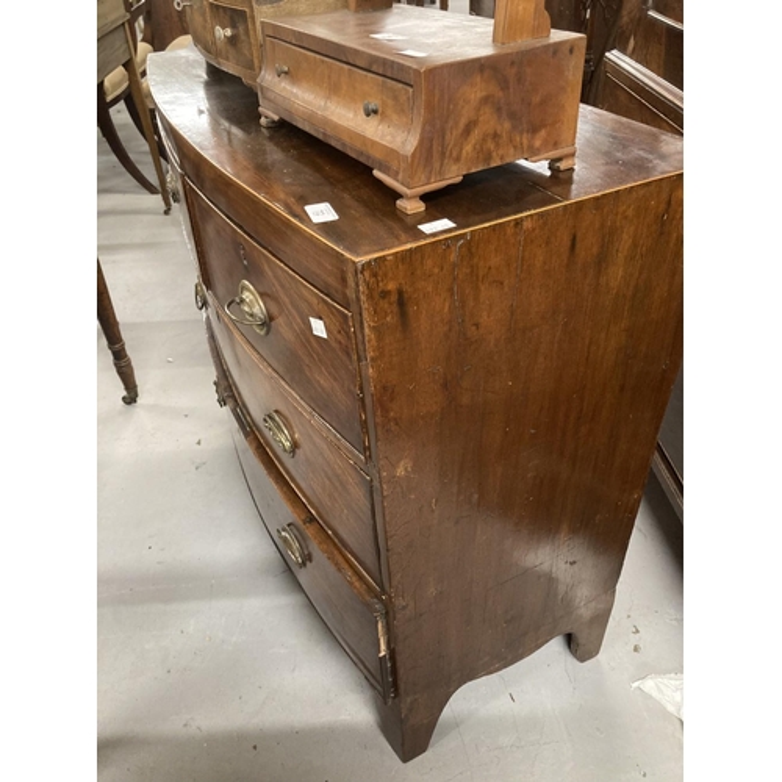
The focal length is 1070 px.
The small wooden box seen at (424, 93) has a depth from the camera of 117.4 cm.
